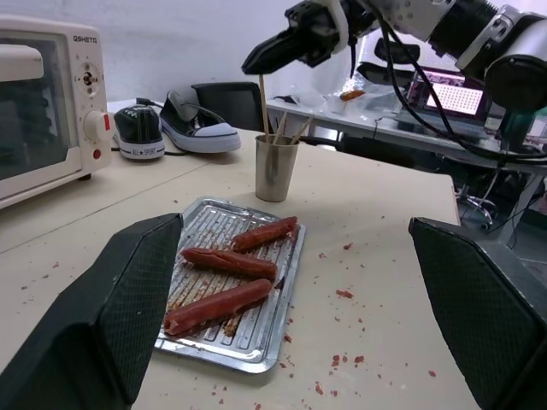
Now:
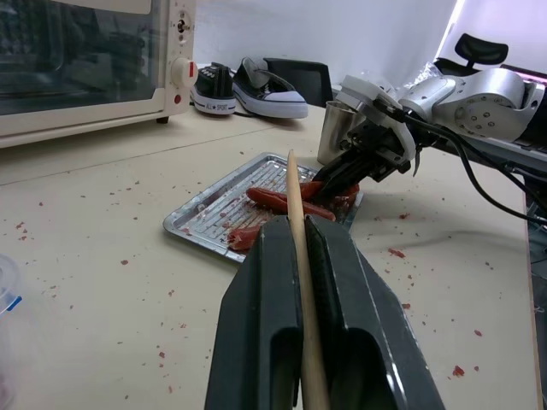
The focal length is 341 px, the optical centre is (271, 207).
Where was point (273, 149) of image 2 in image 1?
[208, 191]
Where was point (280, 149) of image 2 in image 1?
[216, 190]
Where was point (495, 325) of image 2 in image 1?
[446, 360]
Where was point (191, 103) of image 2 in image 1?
[117, 149]
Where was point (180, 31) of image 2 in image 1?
[88, 83]
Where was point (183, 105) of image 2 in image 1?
[104, 159]
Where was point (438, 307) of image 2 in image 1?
[391, 352]
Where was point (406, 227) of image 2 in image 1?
[351, 260]
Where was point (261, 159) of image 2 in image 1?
[197, 206]
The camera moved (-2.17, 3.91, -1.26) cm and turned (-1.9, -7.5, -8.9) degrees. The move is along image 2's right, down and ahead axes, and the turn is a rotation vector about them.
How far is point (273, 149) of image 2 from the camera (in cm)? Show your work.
Match in image 1: (208, 191)
Lens distortion: small
Without the rotation = (208, 191) rotated by (1.9, 7.5, 8.9) degrees = (257, 174)
Parallax in y = 174 - 149 = 25 px
Pixels from centre = 174 - 207 = -33 px
Depth = (focal length * move down - pixels from centre * move ahead) / parallax = (341 * 3.91 - (-33) * (-1.26)) / 25 = (1333.31 - 41.58) / 25 = 1291.73 / 25 = 51.7 cm
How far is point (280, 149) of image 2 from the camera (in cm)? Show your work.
Match in image 1: (216, 190)
Lens distortion: small
Without the rotation = (216, 190) rotated by (1.9, 7.5, 8.9) degrees = (265, 174)
Parallax in y = 174 - 149 = 25 px
Pixels from centre = 174 - 207 = -33 px
Depth = (focal length * move down - pixels from centre * move ahead) / parallax = (341 * 3.91 - (-33) * (-1.26)) / 25 = (1333.31 - 41.58) / 25 = 1291.73 / 25 = 51.7 cm
